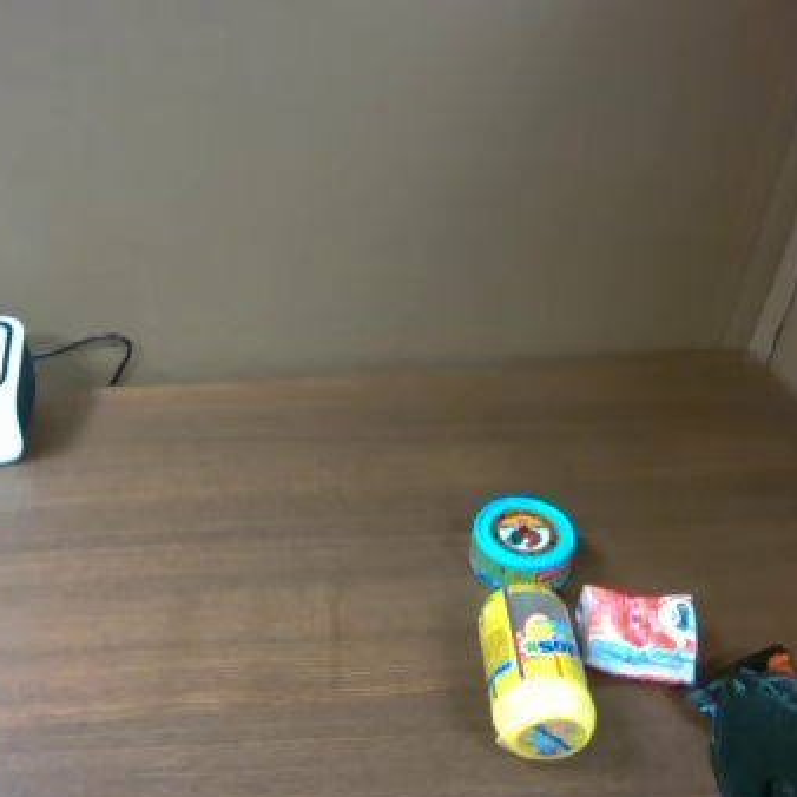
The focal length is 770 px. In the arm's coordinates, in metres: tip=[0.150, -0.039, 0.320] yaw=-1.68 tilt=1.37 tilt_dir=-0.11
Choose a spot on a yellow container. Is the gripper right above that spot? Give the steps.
Yellow container: pixel (531, 659)
Spot straight below the gripper: below the image
Gap right in the image ≈ 0.105 m
Gap up in the image ≈ 0.218 m
Image right, in the arm's axes = (cos(yaw), sin(yaw)) = (cos(-1.68), sin(-1.68)) = (-0.109, -0.994)
Image up, in the arm's axes = (-sin(yaw), cos(yaw)) = (0.994, -0.109)
Move = gap right × image right + gap up × image up = 0.105 × (-0.109, -0.994) + 0.218 × (0.994, -0.109) = (0.205, -0.128) m
Goal = tip + move = (0.150, -0.039) + (0.205, -0.128) = (0.355, -0.167) m
Length of the move = √(0.205² + (-0.128)²) = 0.242 m
Lined up (within 0.02 m)? 0.242 ≥ 0.02, so no
